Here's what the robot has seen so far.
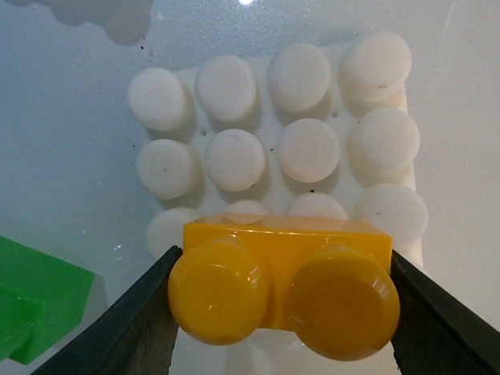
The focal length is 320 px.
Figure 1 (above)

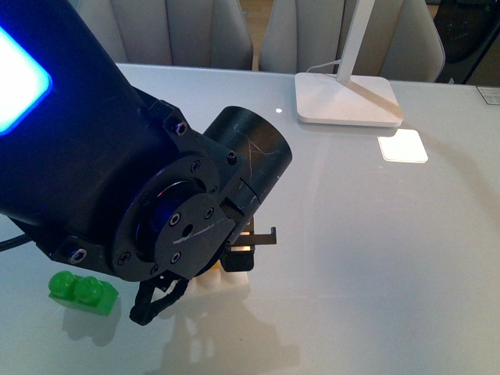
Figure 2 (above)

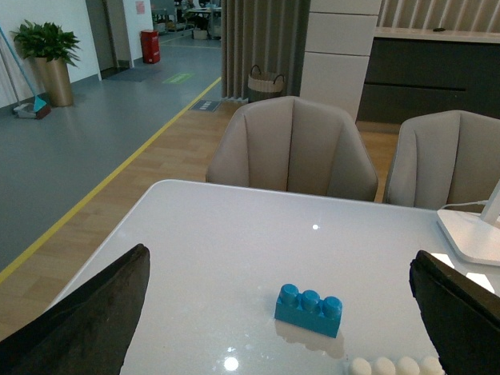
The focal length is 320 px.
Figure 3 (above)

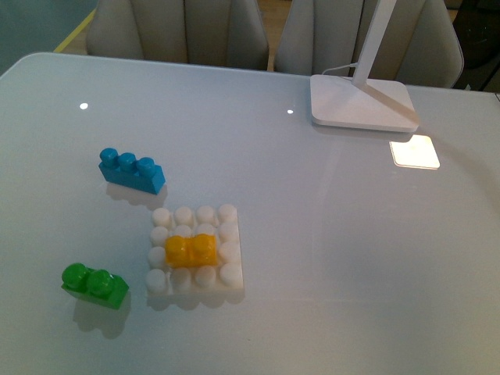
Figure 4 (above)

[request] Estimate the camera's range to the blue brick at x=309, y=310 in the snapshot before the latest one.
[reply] about 44.7 cm
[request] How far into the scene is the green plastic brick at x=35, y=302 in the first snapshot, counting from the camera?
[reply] about 13.5 cm
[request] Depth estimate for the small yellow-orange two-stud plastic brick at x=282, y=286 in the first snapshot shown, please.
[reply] about 8.6 cm
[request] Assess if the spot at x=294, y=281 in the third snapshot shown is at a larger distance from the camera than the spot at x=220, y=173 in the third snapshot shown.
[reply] no
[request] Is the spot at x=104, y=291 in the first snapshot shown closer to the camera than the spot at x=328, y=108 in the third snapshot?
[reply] yes
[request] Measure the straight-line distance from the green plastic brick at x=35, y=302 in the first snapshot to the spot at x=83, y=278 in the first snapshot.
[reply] about 3.0 cm
